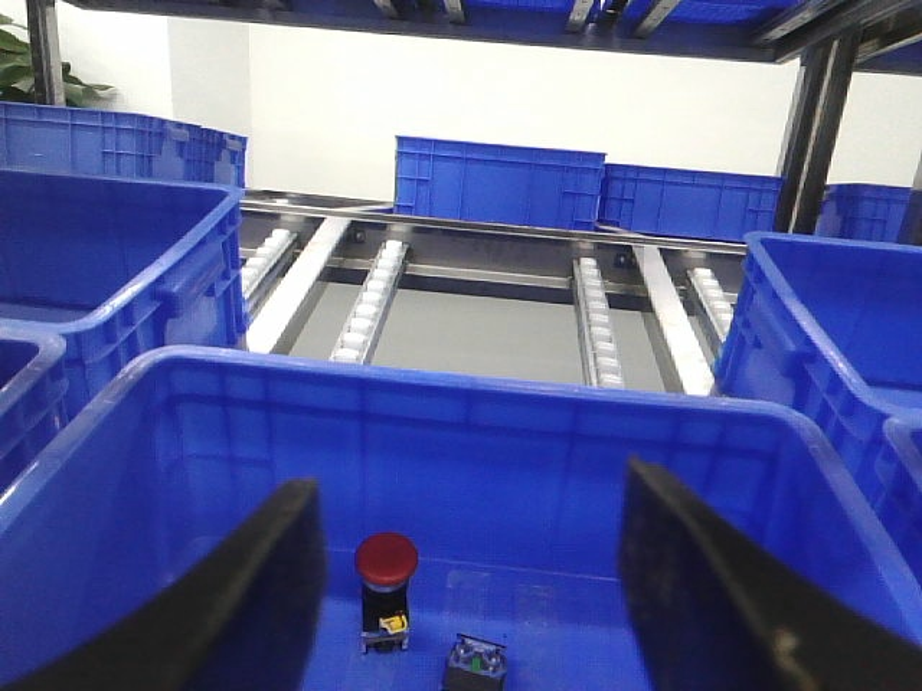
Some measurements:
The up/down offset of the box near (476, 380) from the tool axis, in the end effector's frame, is 5in down.
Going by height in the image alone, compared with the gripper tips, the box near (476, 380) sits higher.
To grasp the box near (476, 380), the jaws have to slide right.
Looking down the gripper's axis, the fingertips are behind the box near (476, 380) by 12in.
